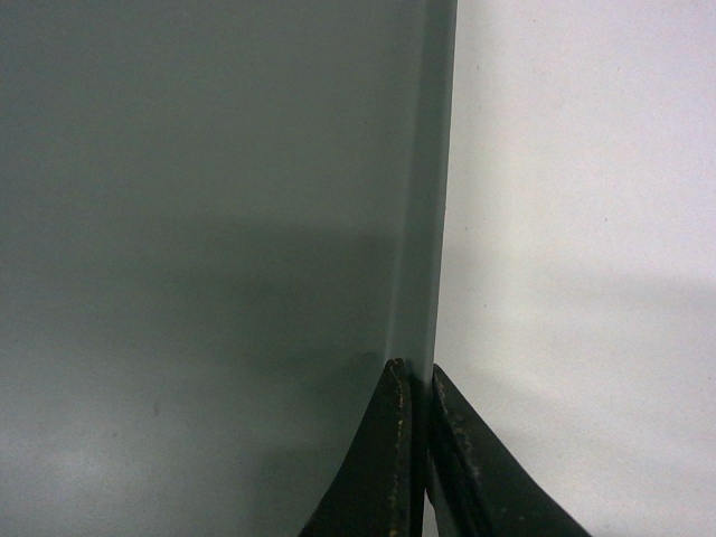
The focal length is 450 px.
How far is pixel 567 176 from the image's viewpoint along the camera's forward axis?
0.461 ft

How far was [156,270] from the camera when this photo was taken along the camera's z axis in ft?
0.375

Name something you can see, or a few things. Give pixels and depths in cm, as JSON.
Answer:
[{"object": "counter", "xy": [582, 224], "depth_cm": 13.5}]

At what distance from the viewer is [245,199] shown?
0.131 meters

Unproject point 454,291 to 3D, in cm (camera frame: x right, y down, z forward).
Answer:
(2.4, 0.5, 12.1)

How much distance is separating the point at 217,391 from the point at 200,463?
16 mm

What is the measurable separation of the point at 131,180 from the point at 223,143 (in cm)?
2.9

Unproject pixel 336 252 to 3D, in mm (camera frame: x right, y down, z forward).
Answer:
(-9, -7, 130)

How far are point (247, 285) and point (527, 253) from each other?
8.0 cm

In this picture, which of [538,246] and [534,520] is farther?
[538,246]

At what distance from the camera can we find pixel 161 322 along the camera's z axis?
11.0 centimetres

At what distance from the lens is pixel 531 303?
0.124 meters

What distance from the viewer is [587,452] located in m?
0.114

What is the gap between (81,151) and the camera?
135mm

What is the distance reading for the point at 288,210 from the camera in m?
0.131

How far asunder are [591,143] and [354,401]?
0.371ft

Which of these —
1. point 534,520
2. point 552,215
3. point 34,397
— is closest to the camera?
point 534,520

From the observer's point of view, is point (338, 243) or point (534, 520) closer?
point (534, 520)
